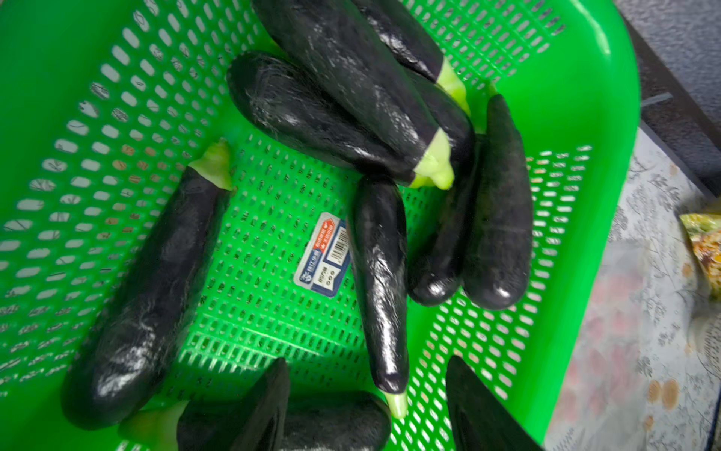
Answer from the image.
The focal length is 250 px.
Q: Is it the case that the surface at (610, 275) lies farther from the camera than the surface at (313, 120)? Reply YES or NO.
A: YES
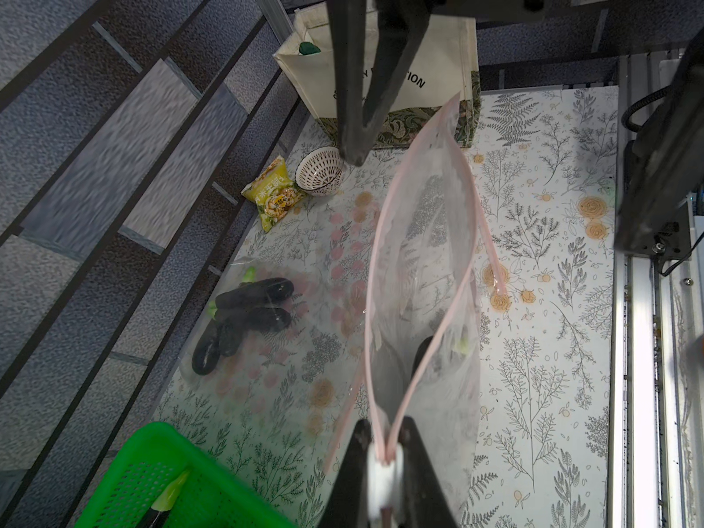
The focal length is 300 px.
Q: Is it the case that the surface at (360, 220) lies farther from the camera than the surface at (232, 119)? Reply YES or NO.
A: NO
